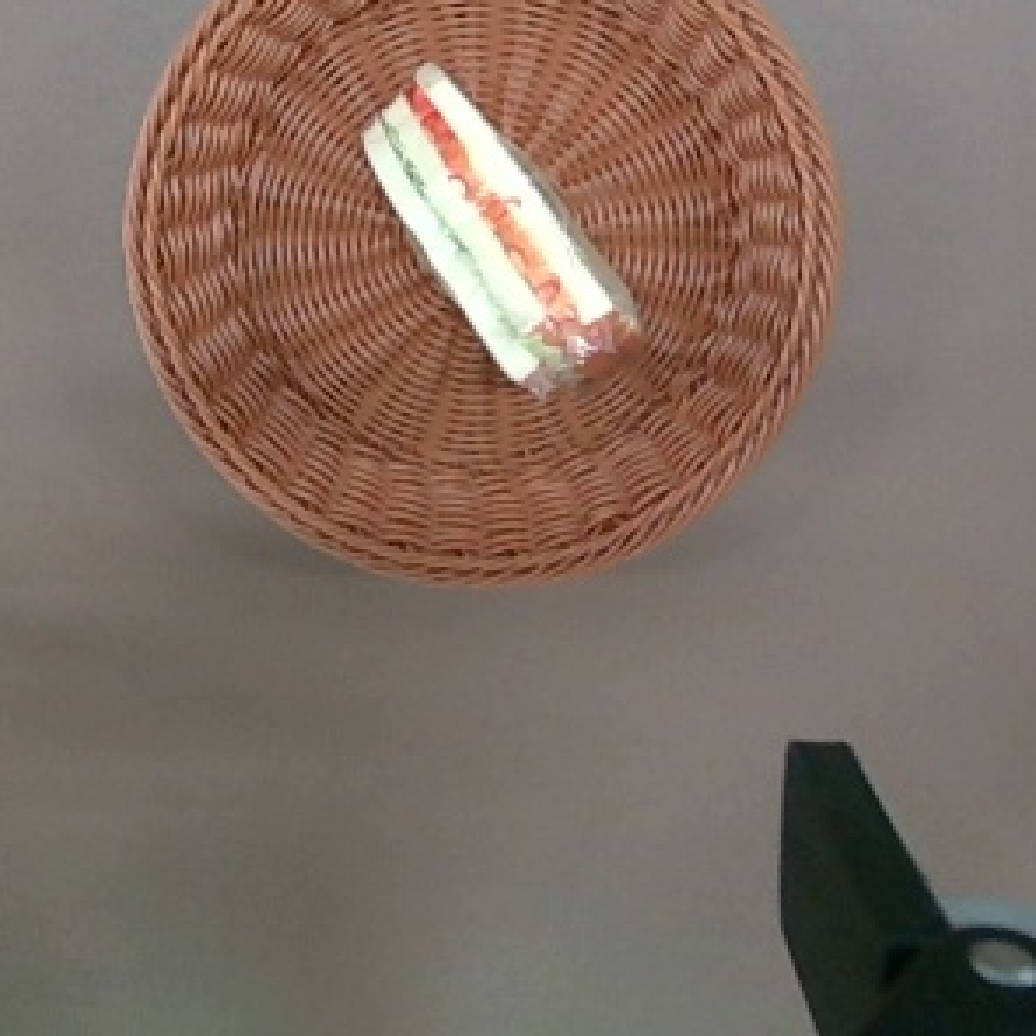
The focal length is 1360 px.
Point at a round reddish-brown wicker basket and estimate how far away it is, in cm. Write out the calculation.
Location: (313, 351)
Endpoints: (127, 231), (838, 231)
Size in the image = 838 − 127 = 711 px
True size ≈ 29.1 cm
Distance = focal length × true size ÷ size in the image = 1360 × 29.1 ÷ 711 = 55.7 cm
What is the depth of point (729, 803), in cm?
66.0
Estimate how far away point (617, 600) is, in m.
0.643
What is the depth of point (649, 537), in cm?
57.9
